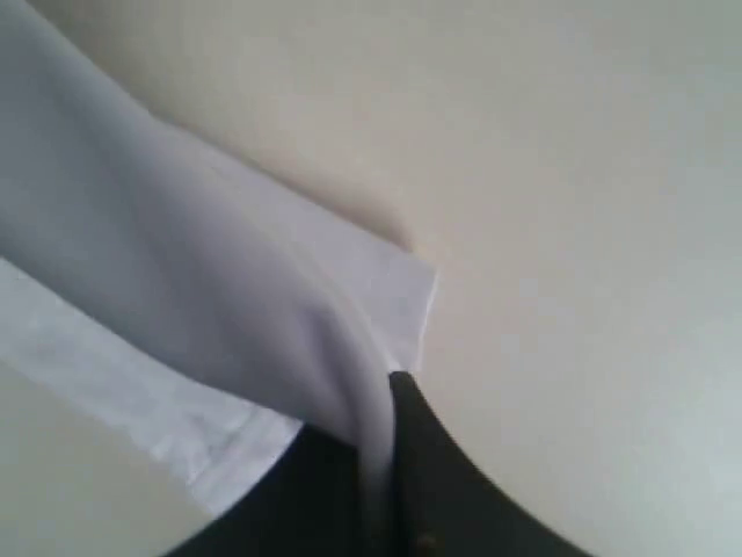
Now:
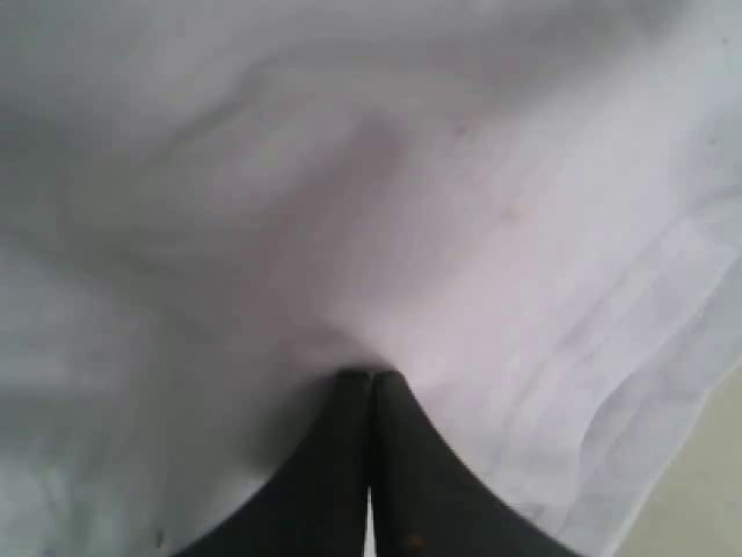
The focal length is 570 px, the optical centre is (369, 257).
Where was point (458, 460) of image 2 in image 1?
on the gripper
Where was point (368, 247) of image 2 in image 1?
out of view
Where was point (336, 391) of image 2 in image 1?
on the gripper
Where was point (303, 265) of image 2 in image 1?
out of view
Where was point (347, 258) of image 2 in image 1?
out of view
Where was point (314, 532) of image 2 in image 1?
on the gripper
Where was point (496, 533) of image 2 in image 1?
on the gripper
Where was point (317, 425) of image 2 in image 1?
on the gripper
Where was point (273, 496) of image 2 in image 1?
on the gripper
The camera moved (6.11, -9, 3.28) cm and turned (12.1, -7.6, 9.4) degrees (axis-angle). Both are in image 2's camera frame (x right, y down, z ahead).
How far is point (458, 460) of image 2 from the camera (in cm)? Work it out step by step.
Same point in image 1: it moves with the camera, so can't triangulate
Depth ≈ 8.4 cm
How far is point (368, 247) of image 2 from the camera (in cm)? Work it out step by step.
Same point in image 1: out of view, so can't triangulate
Depth ≈ 11.4 cm
